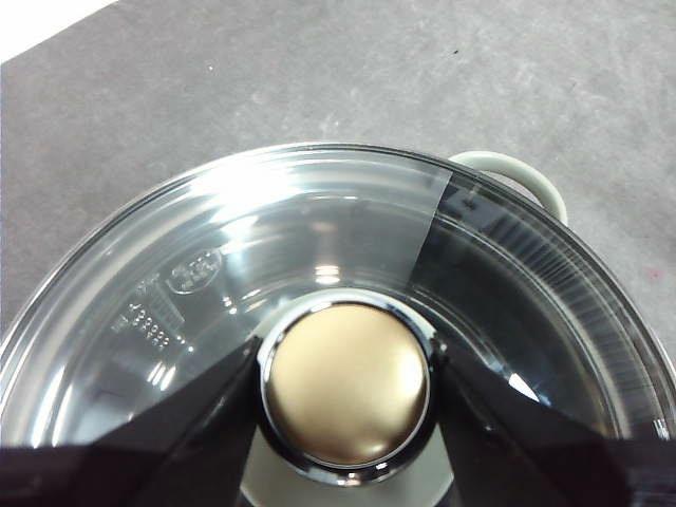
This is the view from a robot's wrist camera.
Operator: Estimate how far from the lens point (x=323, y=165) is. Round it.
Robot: Maybe 0.22 meters.
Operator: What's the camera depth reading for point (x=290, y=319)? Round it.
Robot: Maybe 0.12 meters.
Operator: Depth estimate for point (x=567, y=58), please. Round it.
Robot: Somewhere near 0.45 meters.
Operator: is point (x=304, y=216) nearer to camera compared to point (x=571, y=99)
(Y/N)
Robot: Y
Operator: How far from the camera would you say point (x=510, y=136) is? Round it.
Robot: Its depth is about 0.41 meters.
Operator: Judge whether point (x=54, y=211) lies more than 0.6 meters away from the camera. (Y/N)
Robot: N
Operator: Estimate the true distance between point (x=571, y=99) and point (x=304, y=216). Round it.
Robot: 0.32 meters
